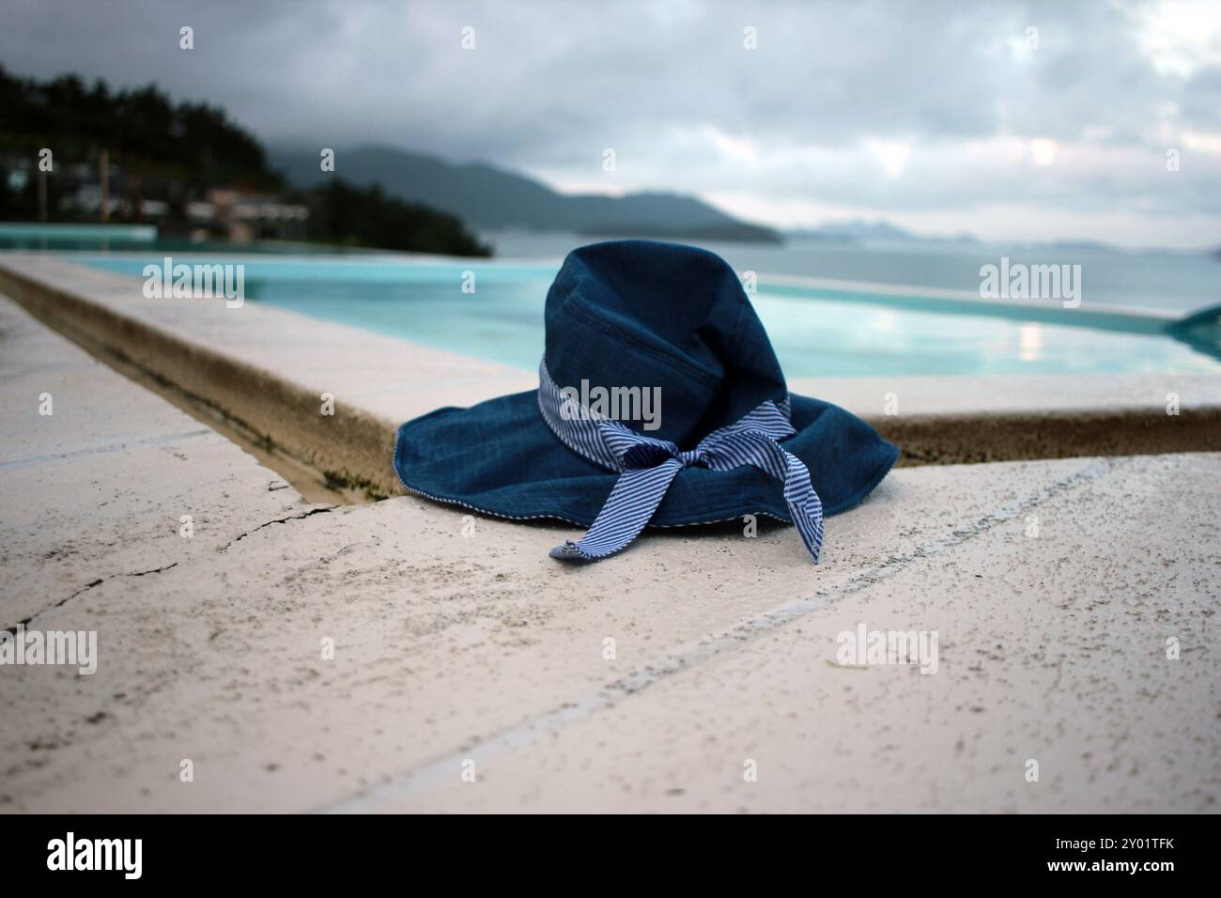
How wide should I open the fingers to get around the hat crown?
(a) 72 mm
(b) 188 mm
(c) 116 mm
-> (b) 188 mm
please estimate depth for the hat brim
(a) 1596 mm
(b) 856 mm
-> (b) 856 mm
Could you tell me how long the hat brim is in the real world?
(a) 171 mm
(b) 1583 mm
(c) 754 mm
(d) 359 mm
-> (d) 359 mm
Please tell me how long the blue denim sun hat is.
(a) 356 mm
(b) 230 mm
-> (a) 356 mm
From the camera, how far is the blue denim sun hat?
(a) 424 mm
(b) 1864 mm
(c) 889 mm
-> (c) 889 mm
